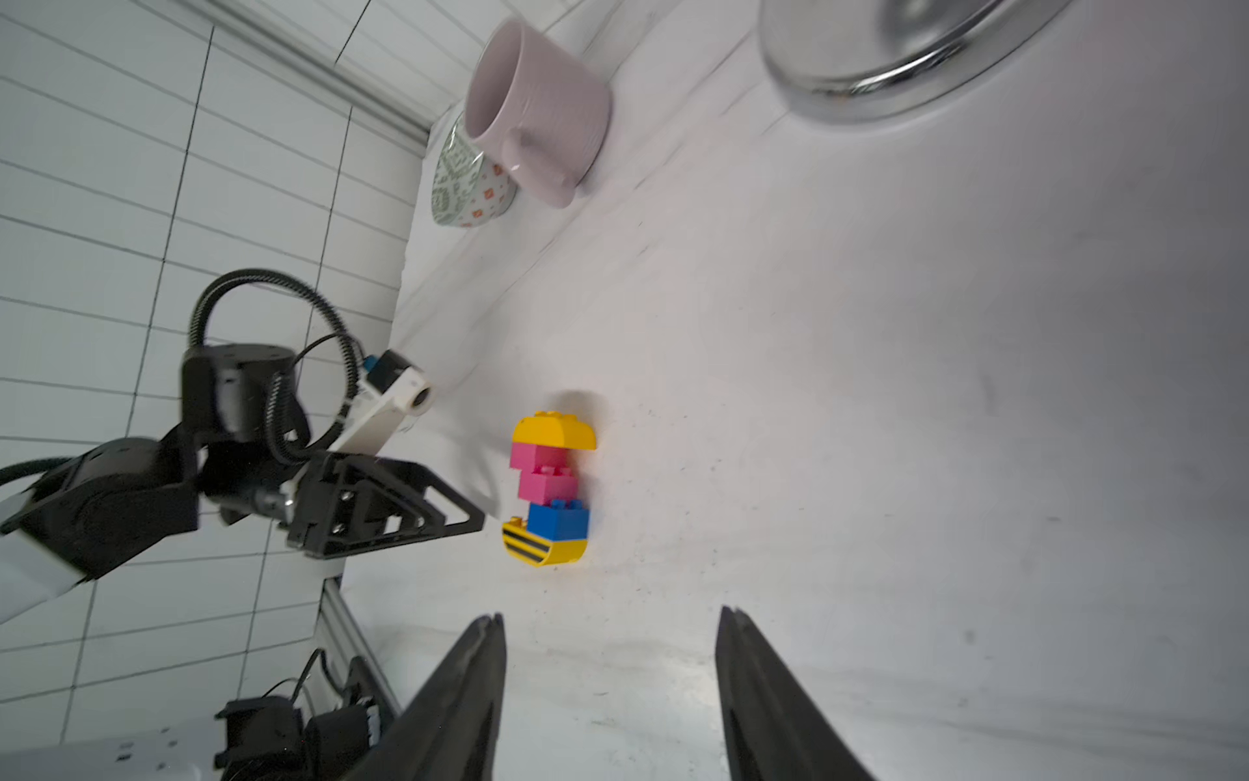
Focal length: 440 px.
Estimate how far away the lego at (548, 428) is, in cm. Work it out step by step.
Physical size ~ 5.8 cm
Opposite edges: (516, 425), (594, 433)
Size in pixels = sqrt((594 - 516)**2 + (433 - 425)**2) = 78 px
Distance = focal length * physical size / size in pixels = 440 * 5.8 / 78 = 32.7 cm
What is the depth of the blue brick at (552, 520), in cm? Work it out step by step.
Physical size ~ 4.2 cm
Opposite edges: (527, 520), (588, 520)
Size in pixels = 588 - 527 = 61 px
Distance = focal length * physical size / size in pixels = 440 * 4.2 / 61 = 30.3 cm
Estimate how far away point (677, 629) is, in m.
0.249
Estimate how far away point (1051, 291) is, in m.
0.162
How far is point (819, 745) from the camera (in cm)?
6.0
